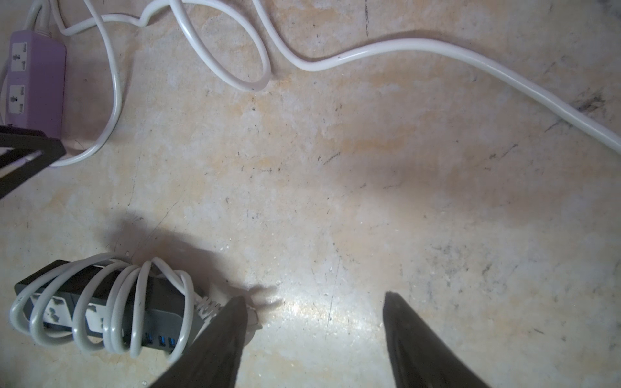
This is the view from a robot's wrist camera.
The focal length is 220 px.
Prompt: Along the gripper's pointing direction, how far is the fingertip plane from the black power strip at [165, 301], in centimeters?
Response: 7.2 cm ahead.

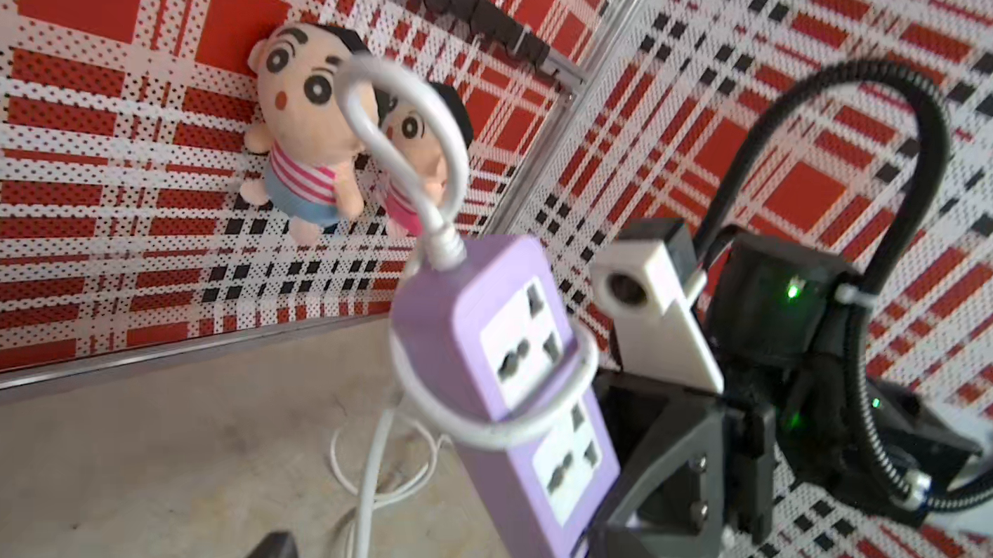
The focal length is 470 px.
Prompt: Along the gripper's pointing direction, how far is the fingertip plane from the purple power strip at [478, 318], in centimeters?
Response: 6.2 cm ahead.

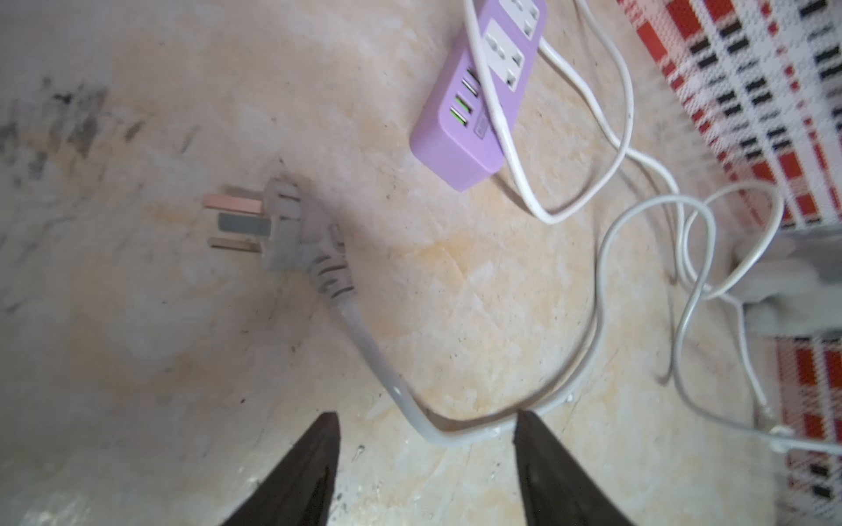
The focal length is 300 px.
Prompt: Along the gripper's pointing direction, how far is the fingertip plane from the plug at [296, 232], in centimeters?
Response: 5.7 cm ahead.

